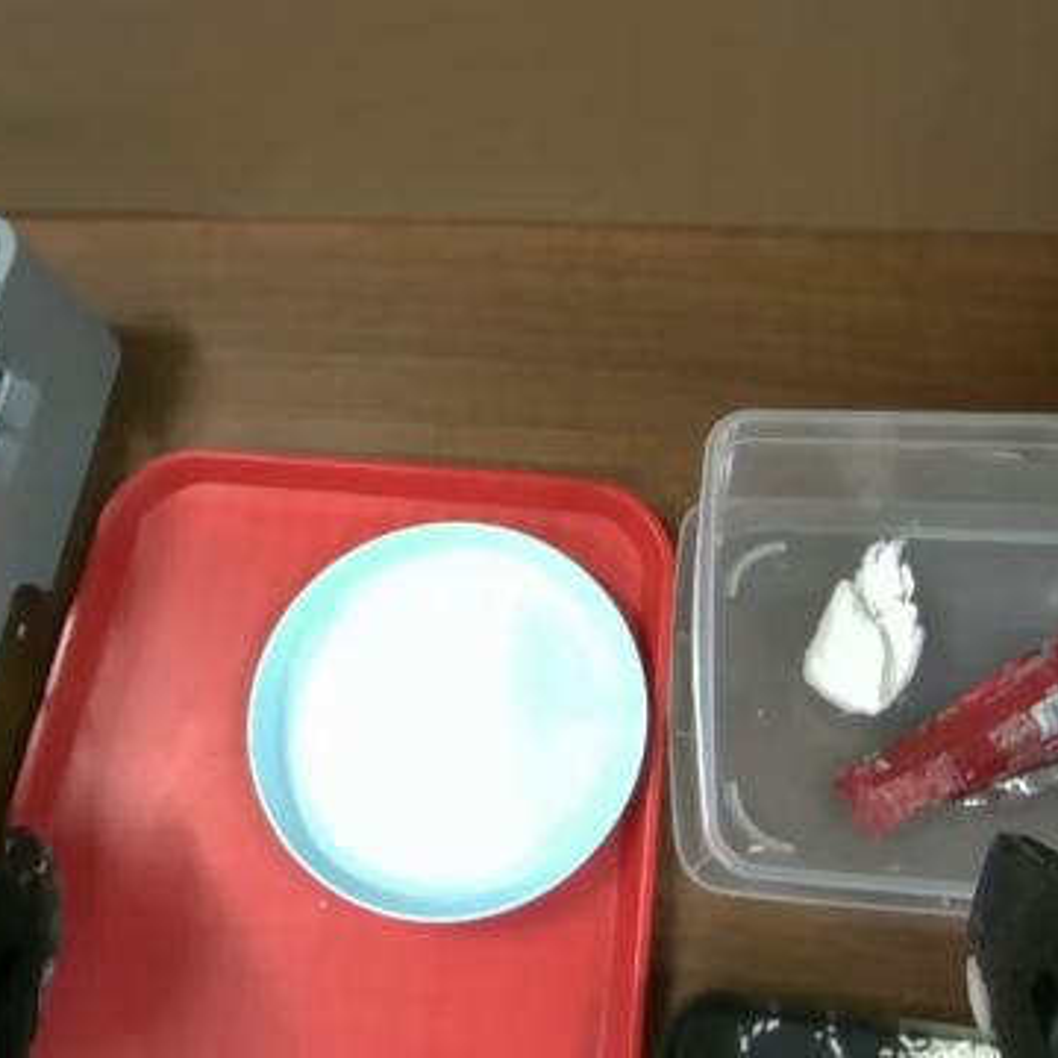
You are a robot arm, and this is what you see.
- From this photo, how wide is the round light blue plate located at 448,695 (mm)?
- 184 mm.
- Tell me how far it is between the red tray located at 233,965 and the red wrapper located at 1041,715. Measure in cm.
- 37.3 cm.
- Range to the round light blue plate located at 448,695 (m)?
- 0.460 m.
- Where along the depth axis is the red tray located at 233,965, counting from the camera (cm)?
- 42.1 cm.
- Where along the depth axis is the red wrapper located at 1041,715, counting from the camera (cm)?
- 41.4 cm.
